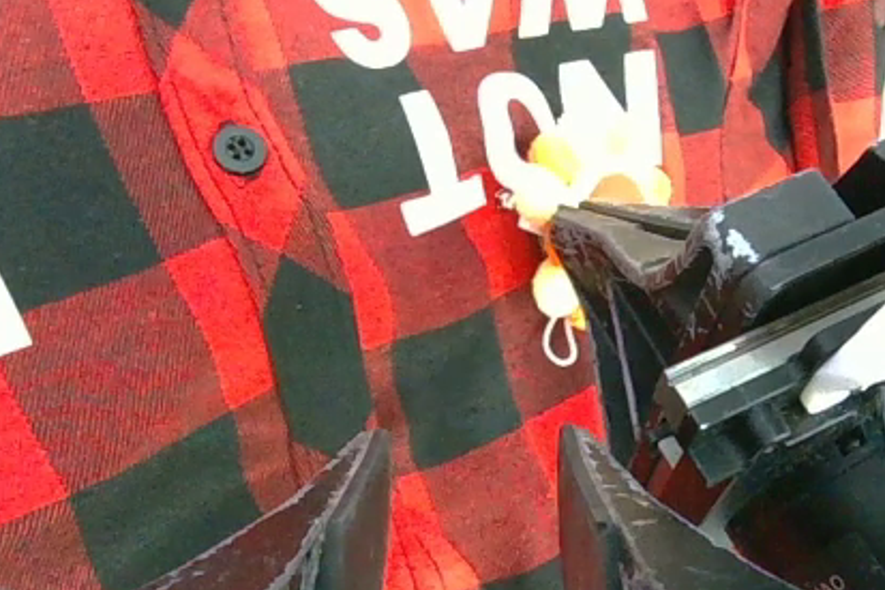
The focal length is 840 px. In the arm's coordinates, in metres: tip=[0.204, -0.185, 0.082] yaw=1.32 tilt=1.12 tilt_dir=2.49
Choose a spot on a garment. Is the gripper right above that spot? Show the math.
Garment: at (157, 106)
Where the gripper would land: (300, 447)
Error right in the image ≈ -0.037 m
Error up in the image ≈ 0.075 m
Image right, in the arm's axes = (cos(yaw), sin(yaw)) = (cos(1.32), sin(1.32)) = (0.248, 0.969)
Image up, in the arm's axes = (-sin(yaw), cos(yaw)) = (-0.969, 0.248)
Move = error right × image right + error up × image up = -0.037 × (0.248, 0.969) + 0.075 × (-0.969, 0.248) = (-0.082, -0.017) m
Goal = tip + move = (0.204, -0.185) + (-0.082, -0.017) = (0.122, -0.202) m
Distance to move = √((-0.082)² + (-0.017)²) = 0.084 m
Lined up (within 0.02 m)? 0.084 ≥ 0.02, so no
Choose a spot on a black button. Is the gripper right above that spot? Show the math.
Black button: at (238, 149)
Where the gripper would land: (300, 447)
Error right in the image ≈ -0.018 m
Error up in the image ≈ 0.068 m
Image right, in the arm's axes = (cos(yaw), sin(yaw)) = (cos(1.32), sin(1.32)) = (0.248, 0.969)
Image up, in the arm's axes = (-sin(yaw), cos(yaw)) = (-0.969, 0.248)
Move = error right × image right + error up × image up = -0.018 × (0.248, 0.969) + 0.068 × (-0.969, 0.248) = (-0.070, -0.001) m
Goal = tip + move = (0.204, -0.185) + (-0.070, -0.001) = (0.134, -0.186) m
Distance to move = √((-0.070)² + (-0.001)²) = 0.070 m
Lined up (within 0.02 m)? 0.070 ≥ 0.02, so no
